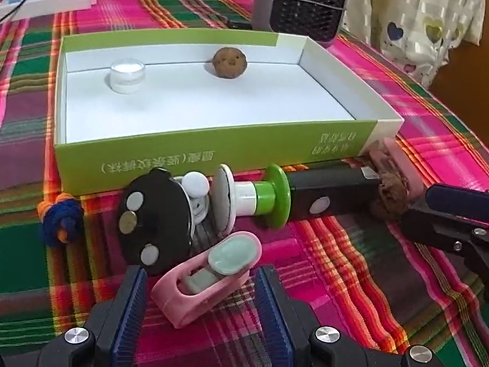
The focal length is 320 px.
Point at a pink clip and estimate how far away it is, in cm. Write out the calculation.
Location: (196, 285)
Edge pixels: (161, 309), (259, 243)
Apparent span = √((259 - 161)² + (309 - 243)²) = 118 px
Physical span ≈ 4.9 cm
Distance = focal length × physical span / apparent span = 320 × 4.9 / 118 = 13.3 cm
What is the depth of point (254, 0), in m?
0.322
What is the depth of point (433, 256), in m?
0.168
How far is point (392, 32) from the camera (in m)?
0.639
